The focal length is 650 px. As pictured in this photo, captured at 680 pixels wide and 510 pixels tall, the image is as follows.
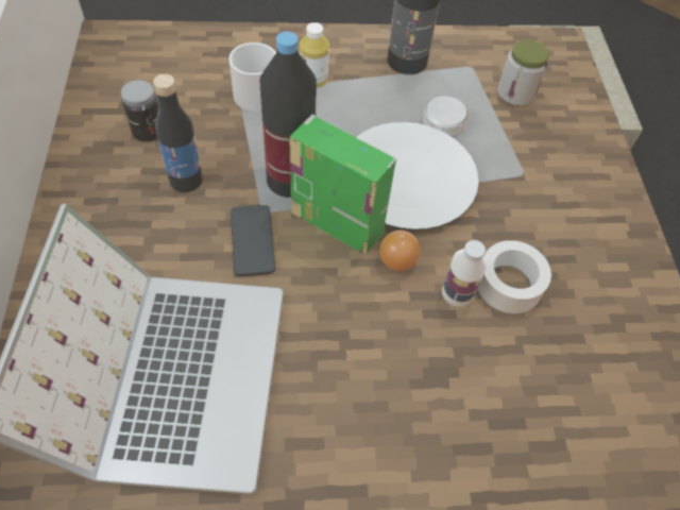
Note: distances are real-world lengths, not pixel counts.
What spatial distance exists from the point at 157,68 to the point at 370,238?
0.613 m

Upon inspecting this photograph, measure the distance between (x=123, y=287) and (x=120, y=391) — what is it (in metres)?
0.155

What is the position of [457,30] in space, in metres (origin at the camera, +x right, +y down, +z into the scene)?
(0.265, -0.506, 1.466)

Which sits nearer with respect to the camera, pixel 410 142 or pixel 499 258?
pixel 499 258

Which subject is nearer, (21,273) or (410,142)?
(21,273)

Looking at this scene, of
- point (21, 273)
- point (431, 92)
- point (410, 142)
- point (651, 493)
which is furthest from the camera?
point (431, 92)

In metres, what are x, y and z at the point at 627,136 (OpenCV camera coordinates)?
(1.035, -0.427, 2.334)

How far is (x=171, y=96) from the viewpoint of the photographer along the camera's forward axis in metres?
1.007

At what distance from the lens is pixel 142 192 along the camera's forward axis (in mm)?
1166

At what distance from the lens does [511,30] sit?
1.476 meters

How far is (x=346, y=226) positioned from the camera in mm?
1084

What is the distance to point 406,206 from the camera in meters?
1.173

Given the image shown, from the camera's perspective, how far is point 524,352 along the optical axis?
3.371 ft

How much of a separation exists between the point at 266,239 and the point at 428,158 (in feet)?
1.171

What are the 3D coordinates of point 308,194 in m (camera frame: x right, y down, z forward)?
(-0.052, -0.100, 1.083)

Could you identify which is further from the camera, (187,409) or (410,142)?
(410,142)

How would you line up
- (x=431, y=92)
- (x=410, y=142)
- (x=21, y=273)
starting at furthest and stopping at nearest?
(x=431, y=92)
(x=410, y=142)
(x=21, y=273)

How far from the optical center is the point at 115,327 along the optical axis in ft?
3.149

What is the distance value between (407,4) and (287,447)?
83.8 centimetres

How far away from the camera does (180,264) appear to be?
1.088m

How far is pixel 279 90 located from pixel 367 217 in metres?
0.234

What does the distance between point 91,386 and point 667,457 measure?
82.7 cm

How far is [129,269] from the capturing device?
100.9cm
